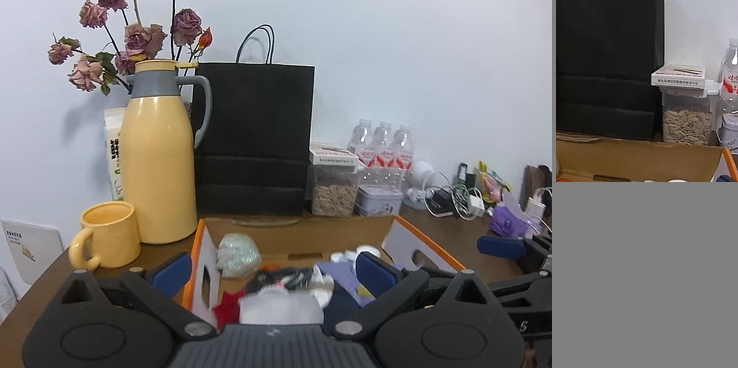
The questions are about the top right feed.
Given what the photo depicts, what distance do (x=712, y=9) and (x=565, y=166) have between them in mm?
459

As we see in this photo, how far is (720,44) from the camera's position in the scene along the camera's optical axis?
1.904 feet

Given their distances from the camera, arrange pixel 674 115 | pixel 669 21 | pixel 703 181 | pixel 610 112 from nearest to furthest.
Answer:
pixel 703 181 → pixel 674 115 → pixel 610 112 → pixel 669 21

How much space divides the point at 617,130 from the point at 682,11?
0.31 metres

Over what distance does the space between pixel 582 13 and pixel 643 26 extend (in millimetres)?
145

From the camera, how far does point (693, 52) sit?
1.963 feet

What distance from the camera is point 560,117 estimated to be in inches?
22.69

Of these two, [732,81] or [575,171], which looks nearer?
[575,171]

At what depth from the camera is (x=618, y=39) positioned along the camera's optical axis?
518 mm

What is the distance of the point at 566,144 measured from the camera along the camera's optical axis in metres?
0.37

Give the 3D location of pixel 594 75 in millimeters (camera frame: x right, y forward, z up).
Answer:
(-112, 545, 35)

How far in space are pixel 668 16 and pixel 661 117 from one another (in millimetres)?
237

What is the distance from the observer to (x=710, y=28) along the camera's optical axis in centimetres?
57.9

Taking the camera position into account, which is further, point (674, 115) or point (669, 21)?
point (669, 21)

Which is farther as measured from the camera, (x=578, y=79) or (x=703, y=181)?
(x=578, y=79)

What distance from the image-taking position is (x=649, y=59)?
1.646ft

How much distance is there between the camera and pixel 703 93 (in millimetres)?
462

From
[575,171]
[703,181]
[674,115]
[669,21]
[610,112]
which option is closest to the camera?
[703,181]

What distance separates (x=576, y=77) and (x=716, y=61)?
0.32 meters

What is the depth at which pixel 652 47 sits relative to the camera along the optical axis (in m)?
0.50

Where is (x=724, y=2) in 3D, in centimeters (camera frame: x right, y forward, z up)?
(18.1, 55.9, 20.9)

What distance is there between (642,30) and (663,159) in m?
0.26

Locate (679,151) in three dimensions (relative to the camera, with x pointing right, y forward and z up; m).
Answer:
(0.046, 0.348, -0.083)
